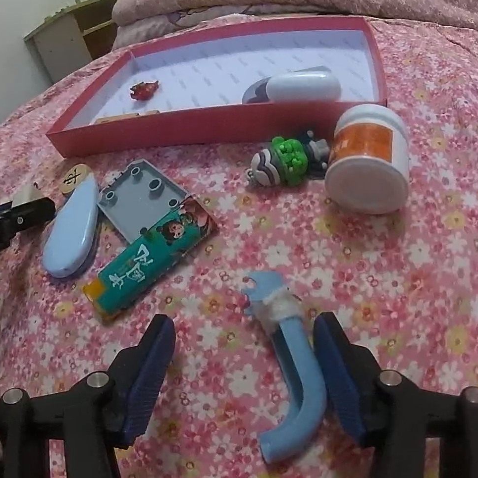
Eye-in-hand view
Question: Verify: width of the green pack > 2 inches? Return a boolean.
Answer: false

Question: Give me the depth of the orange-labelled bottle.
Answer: about 4.6 inches

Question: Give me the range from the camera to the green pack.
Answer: about 5.9 inches

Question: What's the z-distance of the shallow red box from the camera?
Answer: about 7.4 inches

